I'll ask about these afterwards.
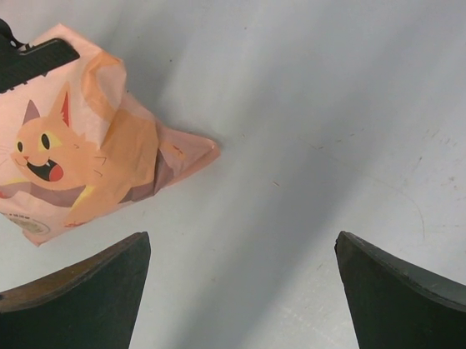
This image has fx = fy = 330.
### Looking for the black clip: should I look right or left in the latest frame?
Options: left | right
left

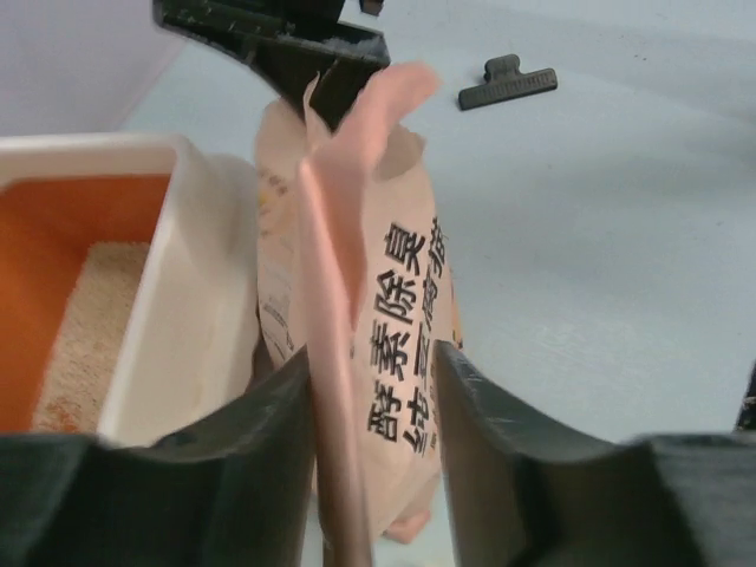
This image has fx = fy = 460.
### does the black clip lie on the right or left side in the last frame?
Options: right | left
right

